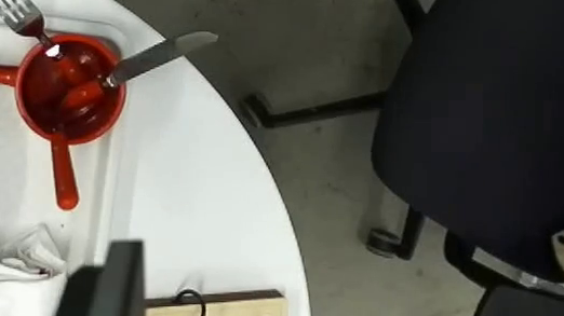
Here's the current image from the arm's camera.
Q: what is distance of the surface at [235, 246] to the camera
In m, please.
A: Roughly 0.797 meters
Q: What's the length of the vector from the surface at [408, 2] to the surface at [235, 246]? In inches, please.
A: Roughly 33.3 inches
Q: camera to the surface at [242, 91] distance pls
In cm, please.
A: Roughly 157.7 centimeters
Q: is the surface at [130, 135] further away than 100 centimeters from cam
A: No
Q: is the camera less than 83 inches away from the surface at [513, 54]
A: Yes
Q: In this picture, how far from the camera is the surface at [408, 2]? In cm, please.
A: Roughly 150.1 centimeters
